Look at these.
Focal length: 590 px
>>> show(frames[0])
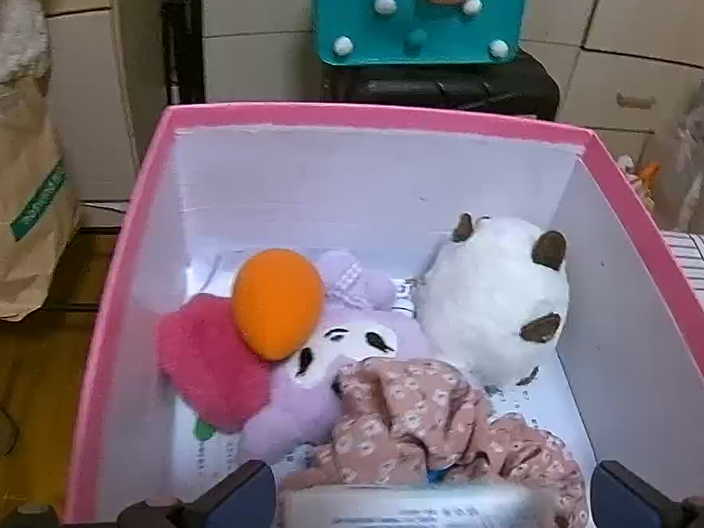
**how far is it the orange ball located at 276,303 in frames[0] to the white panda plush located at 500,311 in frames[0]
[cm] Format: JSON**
{"result_cm": 9.6}

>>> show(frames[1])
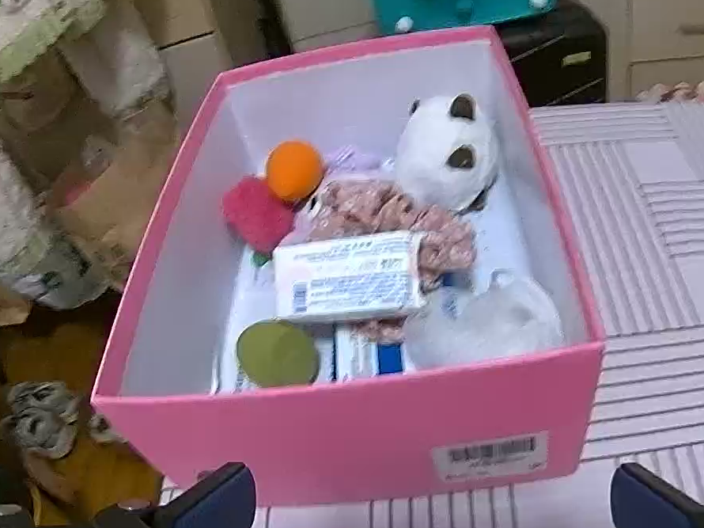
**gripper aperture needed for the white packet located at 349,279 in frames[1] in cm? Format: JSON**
{"result_cm": 4.4}

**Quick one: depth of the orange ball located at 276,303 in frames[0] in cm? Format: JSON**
{"result_cm": 23.2}

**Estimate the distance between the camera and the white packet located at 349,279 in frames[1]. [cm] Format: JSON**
{"result_cm": 30.5}

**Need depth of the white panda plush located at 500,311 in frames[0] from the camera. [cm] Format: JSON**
{"result_cm": 25.9}

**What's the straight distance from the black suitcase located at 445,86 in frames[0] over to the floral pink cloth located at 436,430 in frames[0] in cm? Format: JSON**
{"result_cm": 70.3}

